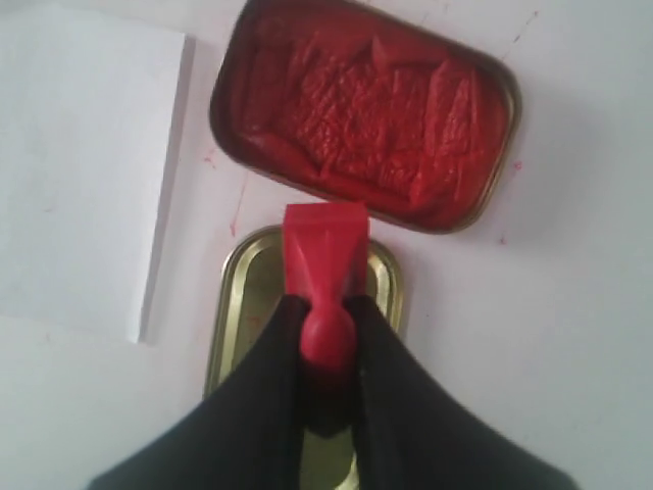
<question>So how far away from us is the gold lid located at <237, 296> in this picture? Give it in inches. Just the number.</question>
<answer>9.3</answer>
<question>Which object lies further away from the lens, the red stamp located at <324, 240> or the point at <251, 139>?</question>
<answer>point at <251, 139></answer>
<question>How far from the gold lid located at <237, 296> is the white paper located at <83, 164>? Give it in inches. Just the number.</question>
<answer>3.7</answer>
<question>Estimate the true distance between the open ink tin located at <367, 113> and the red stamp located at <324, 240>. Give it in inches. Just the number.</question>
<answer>5.2</answer>
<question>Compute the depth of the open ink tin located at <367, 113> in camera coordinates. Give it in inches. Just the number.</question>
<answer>9.3</answer>
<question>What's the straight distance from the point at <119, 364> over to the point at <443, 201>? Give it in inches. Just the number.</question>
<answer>6.6</answer>
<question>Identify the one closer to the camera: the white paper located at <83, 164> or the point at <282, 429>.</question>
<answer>point at <282, 429></answer>
